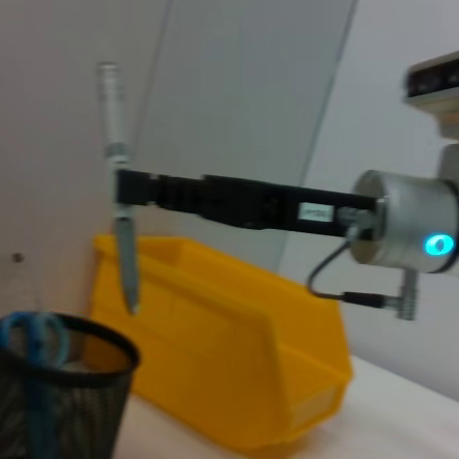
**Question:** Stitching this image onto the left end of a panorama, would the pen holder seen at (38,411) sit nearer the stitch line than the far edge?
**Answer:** No.

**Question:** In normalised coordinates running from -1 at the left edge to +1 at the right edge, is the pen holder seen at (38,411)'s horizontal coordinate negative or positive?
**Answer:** Negative.

